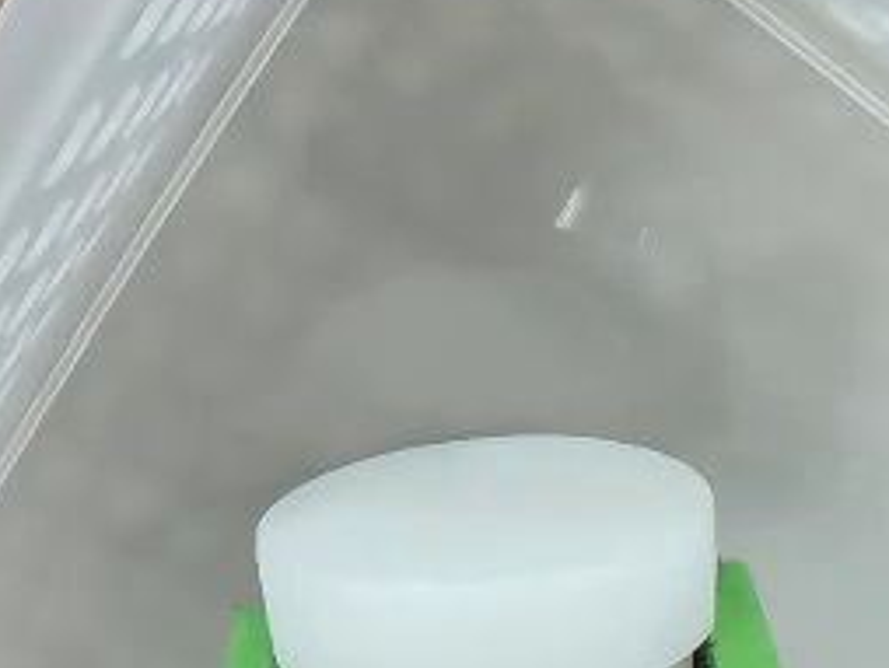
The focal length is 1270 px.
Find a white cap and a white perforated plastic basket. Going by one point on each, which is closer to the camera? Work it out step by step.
White cap: pixel (516, 571), depth ≈ 12.0 cm
White perforated plastic basket: pixel (554, 19), depth ≈ 15.4 cm
Compare the depths: 12.0 < 15.4
Closer: white cap
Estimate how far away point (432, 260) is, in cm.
16.3
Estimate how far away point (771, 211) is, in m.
0.163
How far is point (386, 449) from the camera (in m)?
0.172
